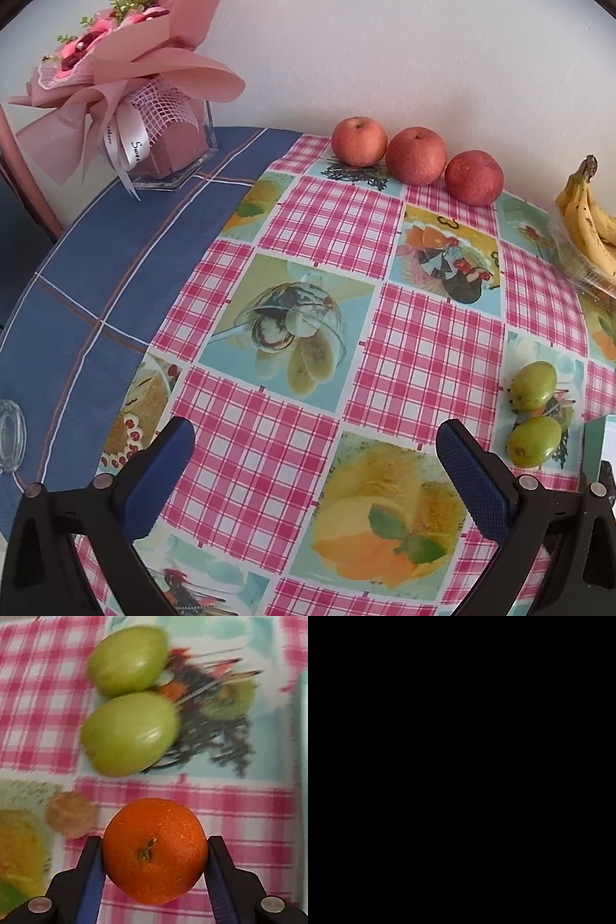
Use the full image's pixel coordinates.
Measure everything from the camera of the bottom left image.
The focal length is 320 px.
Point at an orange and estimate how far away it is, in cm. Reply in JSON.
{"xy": [154, 857], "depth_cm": 9.7}
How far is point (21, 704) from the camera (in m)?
0.203
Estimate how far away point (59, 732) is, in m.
0.192
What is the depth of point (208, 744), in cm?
17.5
